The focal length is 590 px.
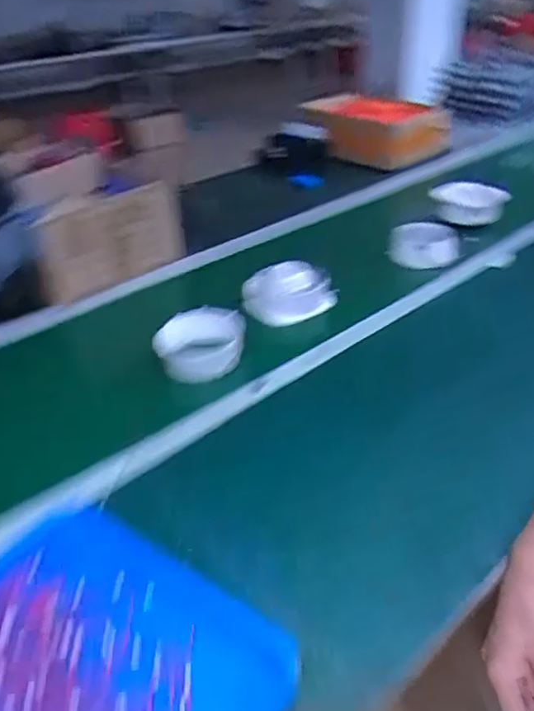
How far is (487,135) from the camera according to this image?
1.718 metres

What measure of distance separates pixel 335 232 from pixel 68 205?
26.40 inches

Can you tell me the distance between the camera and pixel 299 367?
0.913 metres

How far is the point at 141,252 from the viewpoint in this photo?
3.849 ft

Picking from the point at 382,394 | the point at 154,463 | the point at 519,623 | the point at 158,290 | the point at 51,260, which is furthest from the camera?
the point at 158,290

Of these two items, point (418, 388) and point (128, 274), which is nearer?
point (418, 388)

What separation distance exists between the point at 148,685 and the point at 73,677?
2.75 inches

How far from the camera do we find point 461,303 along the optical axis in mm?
1055

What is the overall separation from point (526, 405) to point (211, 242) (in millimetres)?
785

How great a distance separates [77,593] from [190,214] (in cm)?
87.1

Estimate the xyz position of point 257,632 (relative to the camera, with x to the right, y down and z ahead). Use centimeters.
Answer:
(-0.8, 25.8, 54.6)

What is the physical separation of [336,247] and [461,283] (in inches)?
17.02

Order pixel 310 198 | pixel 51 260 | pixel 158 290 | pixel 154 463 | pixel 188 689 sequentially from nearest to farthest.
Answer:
1. pixel 188 689
2. pixel 154 463
3. pixel 51 260
4. pixel 158 290
5. pixel 310 198

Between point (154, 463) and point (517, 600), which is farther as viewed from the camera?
point (154, 463)

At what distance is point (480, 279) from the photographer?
1129mm

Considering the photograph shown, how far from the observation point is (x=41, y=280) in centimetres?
104.8

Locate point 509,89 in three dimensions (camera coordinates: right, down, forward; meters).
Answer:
(0.769, -0.843, 1.859)

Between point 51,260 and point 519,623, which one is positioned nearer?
point 519,623

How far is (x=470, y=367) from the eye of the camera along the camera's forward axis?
93.5 cm

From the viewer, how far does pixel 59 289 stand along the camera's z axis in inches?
42.55

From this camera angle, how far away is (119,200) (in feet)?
3.505

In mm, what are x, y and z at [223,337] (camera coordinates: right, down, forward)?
(-70, -29, 960)

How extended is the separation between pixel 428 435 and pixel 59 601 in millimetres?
512
